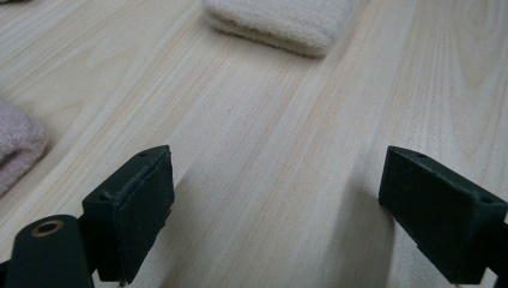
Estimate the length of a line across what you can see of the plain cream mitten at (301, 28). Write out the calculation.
Actual size ≈ 7.4 cm
Opposite edges: (217, 28), (348, 28)
Size in pixels = 348 − 217 = 131 px
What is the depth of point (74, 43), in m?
0.14
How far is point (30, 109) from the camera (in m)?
0.12
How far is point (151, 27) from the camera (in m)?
0.15
